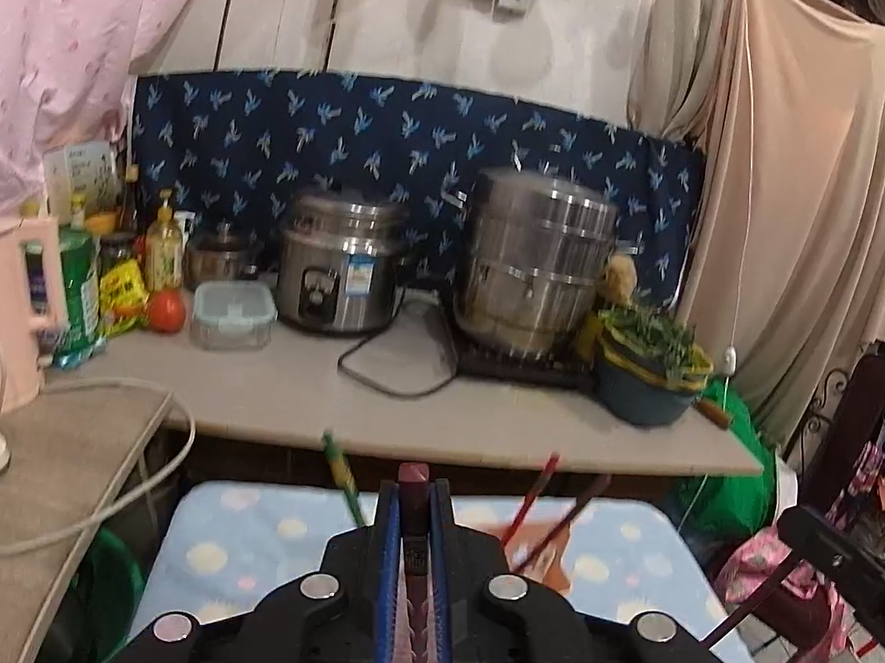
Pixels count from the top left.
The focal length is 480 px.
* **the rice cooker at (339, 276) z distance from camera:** 33.1 in
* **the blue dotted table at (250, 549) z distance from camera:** 19.2 in
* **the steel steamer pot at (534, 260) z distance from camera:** 30.4 in
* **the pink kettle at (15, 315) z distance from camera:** 18.2 in
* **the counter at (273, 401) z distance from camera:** 27.3 in
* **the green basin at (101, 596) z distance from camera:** 21.7 in
